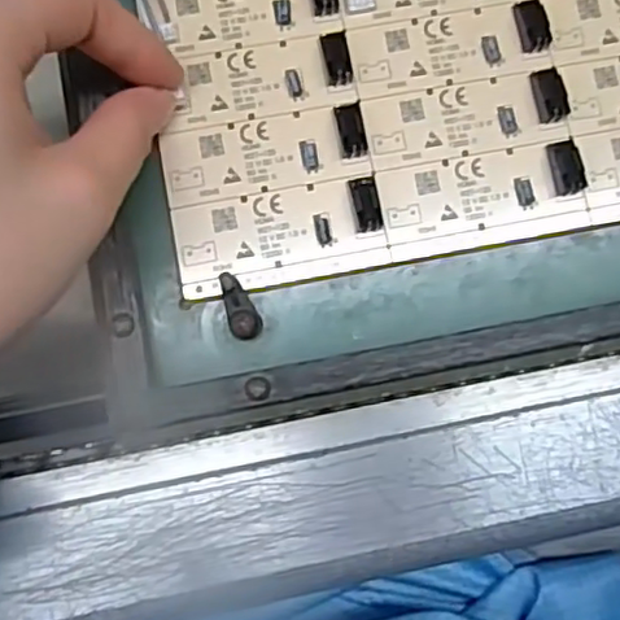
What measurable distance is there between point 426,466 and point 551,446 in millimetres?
37

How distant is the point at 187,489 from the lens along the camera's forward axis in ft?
0.743

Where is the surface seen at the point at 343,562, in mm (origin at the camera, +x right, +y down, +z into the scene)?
(10, 71, 227)

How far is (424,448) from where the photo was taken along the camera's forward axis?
0.750 ft

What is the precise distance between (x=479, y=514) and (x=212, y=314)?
0.098 metres

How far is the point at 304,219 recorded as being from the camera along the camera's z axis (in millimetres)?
242

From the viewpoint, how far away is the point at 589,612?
41.4 centimetres

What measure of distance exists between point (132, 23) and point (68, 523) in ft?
0.465

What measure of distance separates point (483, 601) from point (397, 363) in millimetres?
258

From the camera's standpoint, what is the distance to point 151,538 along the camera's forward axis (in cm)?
22.6

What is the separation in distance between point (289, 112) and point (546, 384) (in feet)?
0.382

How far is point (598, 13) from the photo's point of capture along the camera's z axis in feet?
0.807

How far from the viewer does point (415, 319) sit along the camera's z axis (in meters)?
0.241

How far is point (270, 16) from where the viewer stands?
244 millimetres

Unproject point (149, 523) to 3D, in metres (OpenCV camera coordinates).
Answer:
(-0.045, 0.059, 0.226)

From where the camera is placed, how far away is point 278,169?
9.55 inches

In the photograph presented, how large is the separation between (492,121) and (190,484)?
145mm

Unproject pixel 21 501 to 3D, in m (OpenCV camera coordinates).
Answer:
(-0.083, 0.054, 0.232)
